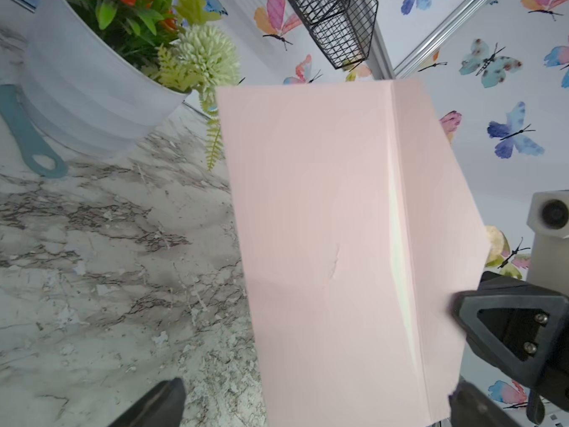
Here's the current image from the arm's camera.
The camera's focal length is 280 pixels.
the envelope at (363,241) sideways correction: 2.9 cm to the right.
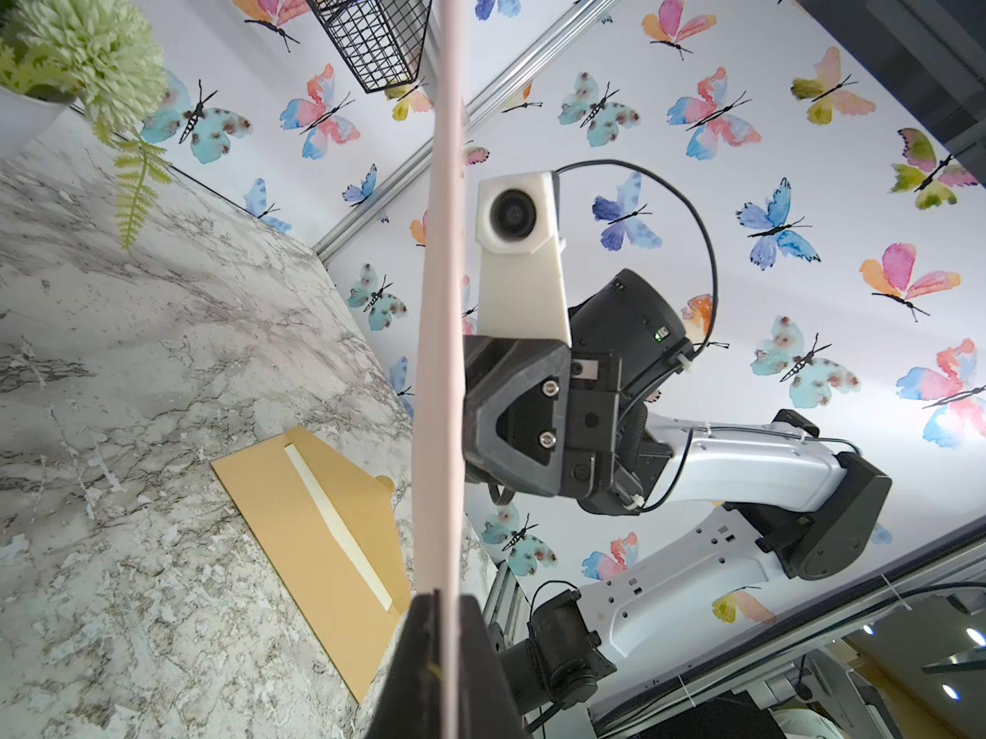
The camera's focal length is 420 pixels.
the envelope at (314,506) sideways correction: 12.4 cm to the left.
